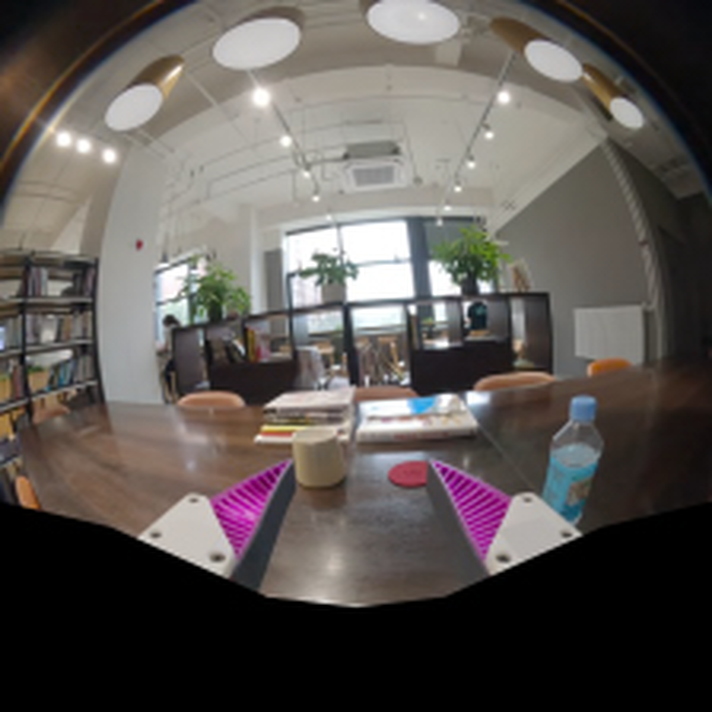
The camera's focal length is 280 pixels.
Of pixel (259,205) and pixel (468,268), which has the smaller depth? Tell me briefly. Of pixel (259,205) and pixel (468,268), the shallower in depth is pixel (468,268).
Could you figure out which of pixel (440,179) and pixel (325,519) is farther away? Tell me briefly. Of pixel (440,179) and pixel (325,519), the one sitting further away is pixel (440,179).
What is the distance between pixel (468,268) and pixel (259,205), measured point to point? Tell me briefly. Pixel (468,268) and pixel (259,205) are 552 cm apart.
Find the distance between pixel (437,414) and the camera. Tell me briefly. From the lens, pixel (437,414) is about 67 cm away.
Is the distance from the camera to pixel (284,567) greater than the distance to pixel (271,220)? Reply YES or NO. NO.
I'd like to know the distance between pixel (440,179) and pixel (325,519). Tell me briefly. The straight-line distance between pixel (440,179) and pixel (325,519) is 631 cm.
